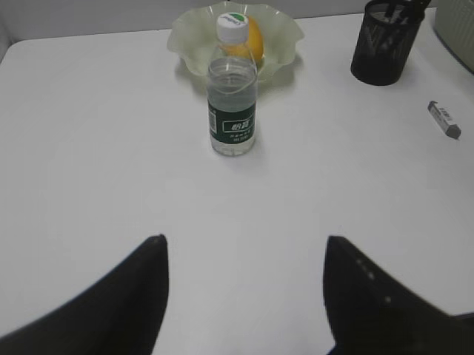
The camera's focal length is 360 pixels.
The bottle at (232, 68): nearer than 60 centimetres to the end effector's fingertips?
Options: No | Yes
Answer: Yes
